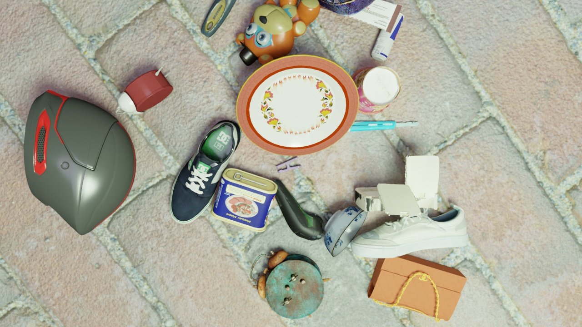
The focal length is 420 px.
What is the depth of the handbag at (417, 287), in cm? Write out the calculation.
Opposite edges: (374, 271), (459, 297)
Actual span parallel to the image plane ≈ 18.5 cm
Span in pixels = √((459 - 374)² + (297 - 271)²) = 89 px
Depth = focal length · actual span / span in pixels = 420 · 18.5 / 89 = 87.3 cm
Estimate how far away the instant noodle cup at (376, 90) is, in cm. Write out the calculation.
Opposite edges: (352, 78), (399, 78)
Actual span parallel to the image plane ≈ 9.0 cm
Span in pixels = 399 - 352 = 47 px
Depth = focal length · actual span / span in pixels = 420 · 9.0 / 47 = 80.4 cm
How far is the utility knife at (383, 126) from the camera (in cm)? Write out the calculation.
Opposite edges: (350, 126), (418, 123)
Actual span parallel to the image plane ≈ 13.8 cm
Span in pixels = √((418 - 350)² + (126 - 123)²) = 68 px
Depth = focal length · actual span / span in pixels = 420 · 13.8 / 68 = 85.2 cm
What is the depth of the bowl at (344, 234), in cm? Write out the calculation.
Opposite edges: (358, 207), (327, 248)
Actual span parallel to the image plane ≈ 10.3 cm
Span in pixels = √((358 - 327)² + (248 - 207)²) = 51 px
Depth = focal length · actual span / span in pixels = 420 · 10.3 / 51 = 84.8 cm
